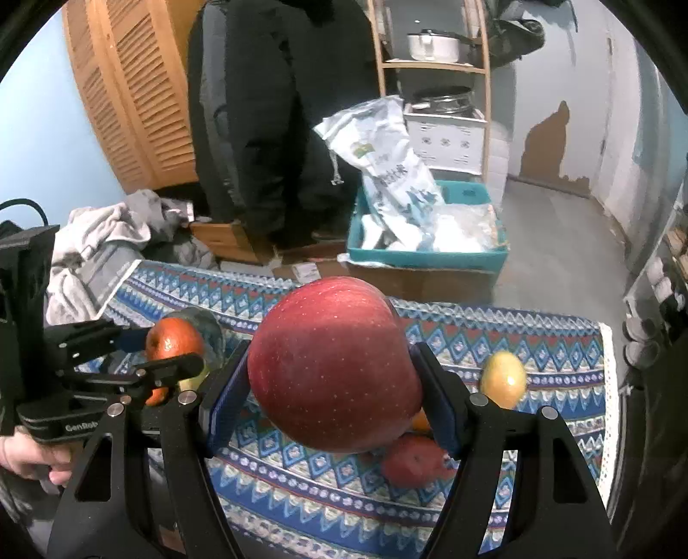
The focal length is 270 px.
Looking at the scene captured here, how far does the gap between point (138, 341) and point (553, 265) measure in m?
1.257

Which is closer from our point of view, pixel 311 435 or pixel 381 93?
pixel 311 435

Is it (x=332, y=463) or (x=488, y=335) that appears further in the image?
(x=488, y=335)

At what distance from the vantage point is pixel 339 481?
261 millimetres

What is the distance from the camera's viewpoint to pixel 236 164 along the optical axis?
1.911 feet

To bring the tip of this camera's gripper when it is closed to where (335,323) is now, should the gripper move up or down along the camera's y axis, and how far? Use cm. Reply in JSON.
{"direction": "up", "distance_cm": 2.1}

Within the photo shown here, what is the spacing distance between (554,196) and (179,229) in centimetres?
200.3

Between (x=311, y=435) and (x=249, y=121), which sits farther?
(x=249, y=121)

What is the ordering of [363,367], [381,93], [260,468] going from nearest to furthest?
[363,367] → [260,468] → [381,93]

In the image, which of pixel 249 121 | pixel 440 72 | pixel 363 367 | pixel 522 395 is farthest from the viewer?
pixel 440 72

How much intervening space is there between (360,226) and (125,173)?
115.2cm

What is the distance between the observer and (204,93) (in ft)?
1.610

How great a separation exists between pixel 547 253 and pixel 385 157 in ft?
2.900

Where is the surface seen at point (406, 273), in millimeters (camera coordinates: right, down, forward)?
(159, -10, 557)

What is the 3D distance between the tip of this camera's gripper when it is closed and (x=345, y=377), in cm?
4.8

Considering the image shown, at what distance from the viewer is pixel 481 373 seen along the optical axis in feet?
1.052

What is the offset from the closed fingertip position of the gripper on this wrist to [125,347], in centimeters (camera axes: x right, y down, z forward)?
(-16.5, 1.9, 2.8)

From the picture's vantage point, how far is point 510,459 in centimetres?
22.7

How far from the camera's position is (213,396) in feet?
0.247

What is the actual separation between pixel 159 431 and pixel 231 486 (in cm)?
29.9

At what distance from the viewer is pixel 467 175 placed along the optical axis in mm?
643

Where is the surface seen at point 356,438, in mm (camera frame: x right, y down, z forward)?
(8, 58, 83)

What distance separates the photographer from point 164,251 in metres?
0.907

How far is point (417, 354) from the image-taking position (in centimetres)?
9.9

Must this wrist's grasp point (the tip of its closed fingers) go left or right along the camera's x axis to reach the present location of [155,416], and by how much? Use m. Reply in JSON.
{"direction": "left", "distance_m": 0.062}

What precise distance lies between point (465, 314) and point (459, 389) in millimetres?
328

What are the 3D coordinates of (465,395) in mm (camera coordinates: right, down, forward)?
(44, 39, 74)
